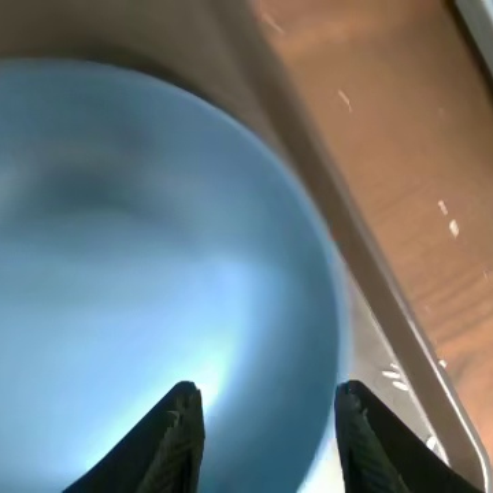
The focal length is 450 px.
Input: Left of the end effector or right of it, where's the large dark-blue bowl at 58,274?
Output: Left.
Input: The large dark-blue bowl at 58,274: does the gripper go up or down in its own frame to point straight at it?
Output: Down.
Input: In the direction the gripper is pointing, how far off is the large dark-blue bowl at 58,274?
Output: Around 101mm.
